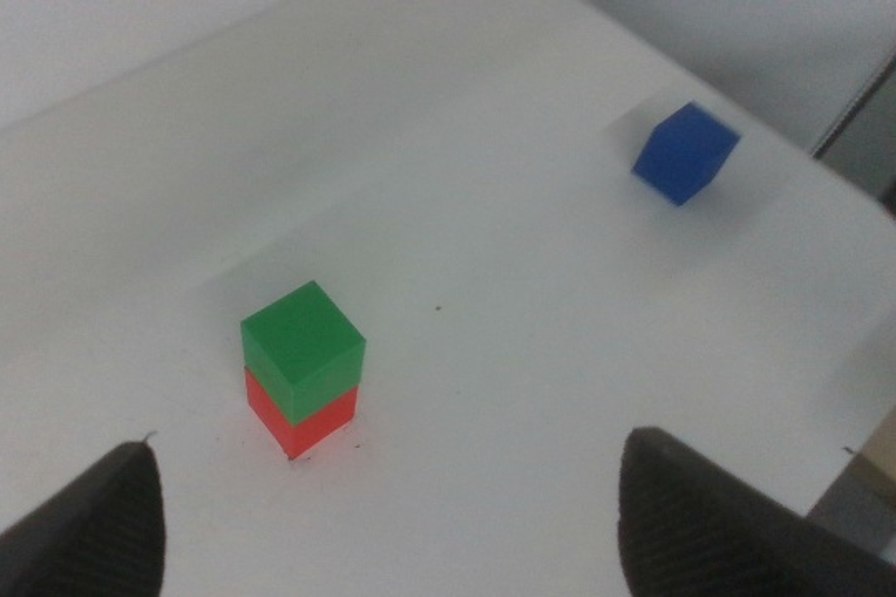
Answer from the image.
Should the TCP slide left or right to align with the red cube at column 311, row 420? left
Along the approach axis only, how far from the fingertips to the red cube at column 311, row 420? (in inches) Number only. 11.3
